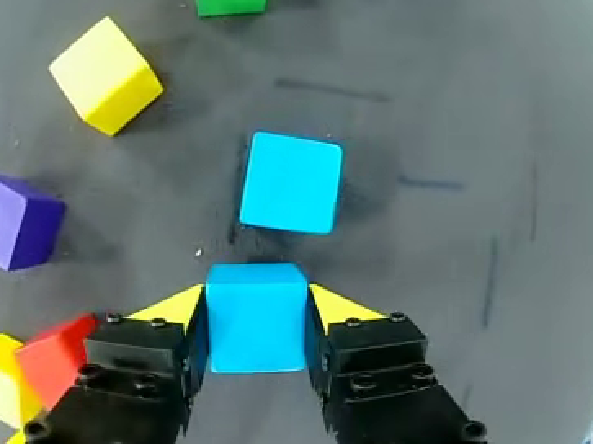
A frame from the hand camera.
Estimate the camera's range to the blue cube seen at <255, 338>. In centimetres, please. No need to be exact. That's 10 cm.
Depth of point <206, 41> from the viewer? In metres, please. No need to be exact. Point <206, 41> sits about 0.13 m away.
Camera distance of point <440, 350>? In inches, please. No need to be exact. 6 in.
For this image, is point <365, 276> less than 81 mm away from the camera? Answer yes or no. no
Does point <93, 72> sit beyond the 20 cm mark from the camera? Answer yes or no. no
